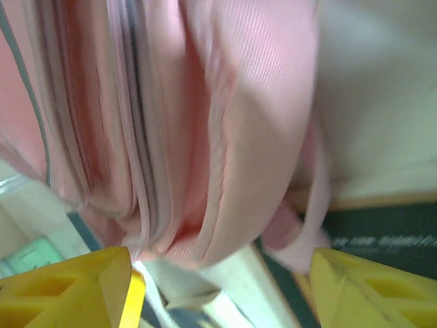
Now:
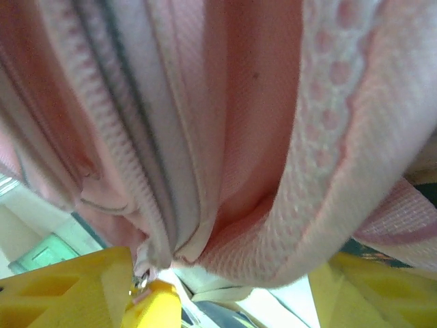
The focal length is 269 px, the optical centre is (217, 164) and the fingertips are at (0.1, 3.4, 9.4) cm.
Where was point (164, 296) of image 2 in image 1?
[134, 281]
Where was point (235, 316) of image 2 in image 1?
[199, 318]
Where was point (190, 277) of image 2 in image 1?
[166, 284]
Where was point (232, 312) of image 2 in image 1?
[197, 315]
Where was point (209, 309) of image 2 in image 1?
[179, 316]
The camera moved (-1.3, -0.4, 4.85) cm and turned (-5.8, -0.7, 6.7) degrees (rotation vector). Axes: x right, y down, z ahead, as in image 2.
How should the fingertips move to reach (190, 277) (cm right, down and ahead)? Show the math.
Match in image 1: (166, 284)
Lens distortion: small
Without the rotation = (166, 284) rotated by (5.8, 0.7, -6.7) degrees = (184, 257)
Parallax in y = 257 − 277 = -20 px
Pixels from centre = 257 − 164 = 93 px
Depth = (focal length × move down − pixels from centre × move ahead) / parallax = (269 × (-0.4) − 93 × 4.85) / (-20) = (-107.6 − 451.05) / (-20) = -558.65 / (-20) = 27.9 cm
Right of the camera ≈ -2.8 cm
Down from the camera ≈ 11.9 cm
From the fingertips = (right, down, depth) − fingertips = (-2.8, 11.9, 27.9) − (0.1, 3.4, 9.4) = (-2.9, 8.5, 18.5) cm
Between the fingers? no
